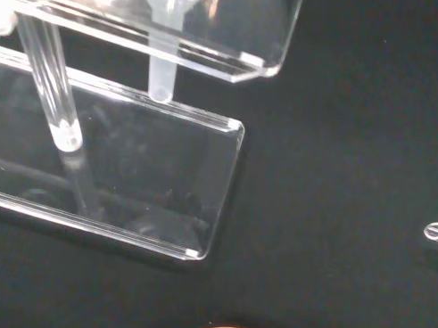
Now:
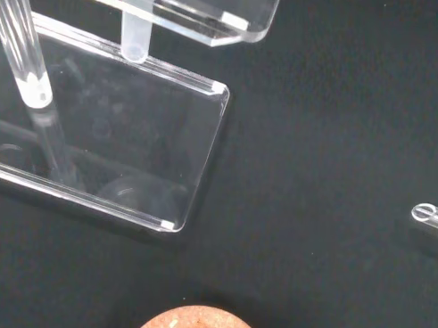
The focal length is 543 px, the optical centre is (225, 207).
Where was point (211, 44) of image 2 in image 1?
[232, 80]
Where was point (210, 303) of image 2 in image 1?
[235, 324]
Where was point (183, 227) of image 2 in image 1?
[206, 255]
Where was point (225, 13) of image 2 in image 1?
[243, 53]
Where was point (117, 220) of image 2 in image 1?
[144, 251]
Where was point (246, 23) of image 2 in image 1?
[262, 61]
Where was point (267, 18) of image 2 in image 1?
[279, 55]
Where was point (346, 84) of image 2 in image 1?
[353, 115]
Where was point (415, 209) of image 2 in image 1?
[427, 229]
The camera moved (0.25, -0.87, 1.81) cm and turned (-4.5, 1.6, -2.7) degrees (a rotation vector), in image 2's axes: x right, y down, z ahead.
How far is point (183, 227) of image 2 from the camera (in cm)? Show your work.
Match in image 1: (206, 255)
Lens distortion: small
Corrected for the turn = (206, 255) rotated by (4.5, -1.6, 2.7) degrees = (190, 211)
Shift in y = 211 - 227 = -16 px
Pixels from centre = 211 - 207 = 4 px
Depth = (focal length × move down - pixels from centre × move ahead) / shift = (543 × (-0.87) - 4 × 1.81) / (-16) = (-472.41 - 7.24) / (-16) = -479.65 / (-16) = 30.0 cm
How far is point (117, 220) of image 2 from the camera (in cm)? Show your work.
Match in image 1: (144, 251)
Lens distortion: small
Corrected for the turn = (144, 251) rotated by (4.5, -1.6, 2.7) degrees = (128, 204)
Shift in y = 204 - 220 = -16 px
Pixels from centre = 204 - 207 = -3 px
Depth = (focal length × move down - pixels from centre × move ahead) / shift = (543 × (-0.87) - (-3) × 1.81) / (-16) = (-472.41 - (-5.43)) / (-16) = -466.98 / (-16) = 29.2 cm
